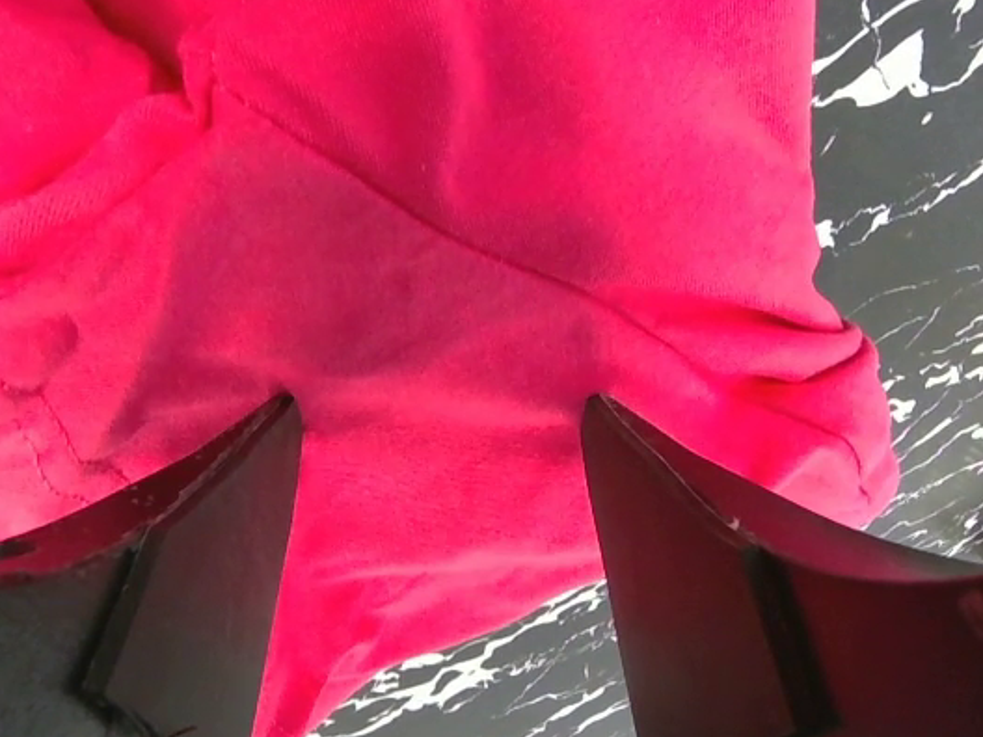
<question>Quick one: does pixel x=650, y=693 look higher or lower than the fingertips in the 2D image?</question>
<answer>lower</answer>
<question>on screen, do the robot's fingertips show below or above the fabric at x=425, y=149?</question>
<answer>below</answer>
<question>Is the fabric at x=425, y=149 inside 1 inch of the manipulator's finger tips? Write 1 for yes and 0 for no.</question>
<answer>0</answer>
